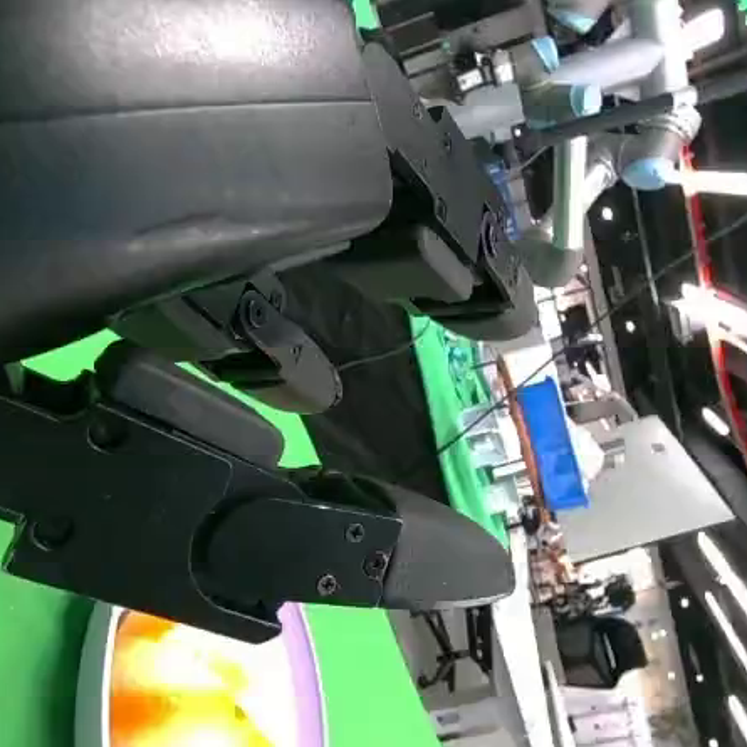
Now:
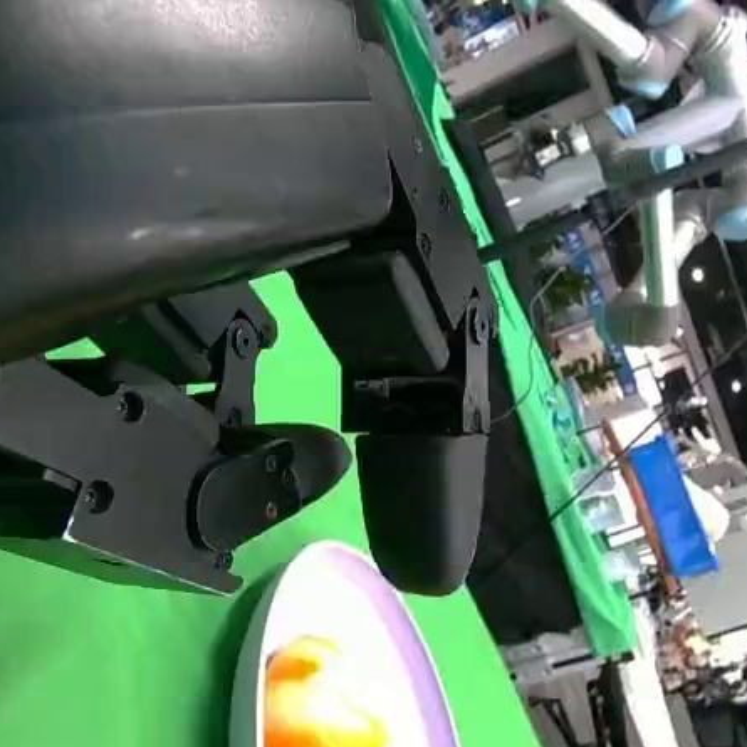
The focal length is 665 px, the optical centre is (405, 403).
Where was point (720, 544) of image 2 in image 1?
[593, 483]
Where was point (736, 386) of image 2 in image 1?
[630, 327]
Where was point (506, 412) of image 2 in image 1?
[400, 346]
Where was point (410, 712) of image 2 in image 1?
[274, 651]
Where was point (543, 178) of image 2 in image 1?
[462, 104]
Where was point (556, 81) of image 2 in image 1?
out of view
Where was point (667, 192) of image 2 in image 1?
[581, 138]
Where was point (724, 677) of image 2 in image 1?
[588, 592]
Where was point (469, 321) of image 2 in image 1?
moved
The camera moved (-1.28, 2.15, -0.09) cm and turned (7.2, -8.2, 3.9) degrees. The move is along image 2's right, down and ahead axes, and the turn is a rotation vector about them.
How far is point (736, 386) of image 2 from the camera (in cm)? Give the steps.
In image 1: (630, 327)
Lens distortion: small
Corrected for the turn = (630, 327) rotated by (-7.2, 8.2, -3.9) degrees = (737, 390)
Parallax in y = 390 − 386 = 4 px, too small to triangulate
Depth by eye ≈ 619.5 cm
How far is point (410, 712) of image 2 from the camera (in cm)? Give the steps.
In image 1: (274, 651)
Lens distortion: small
Corrected for the turn = (274, 651) rotated by (-7.2, 8.2, -3.9) degrees = (387, 752)
Parallax in y = 752 − 712 = 40 px
Pixels from centre = 752 − 403 = 349 px
Depth = (focal length × move down − pixels from centre × move ahead) / parallax = (665 × 2.15 − 349 × (-0.09)) / 40 = (1429.75 − (-31.41)) / 40 = 1461.16 / 40 = 36.5 cm
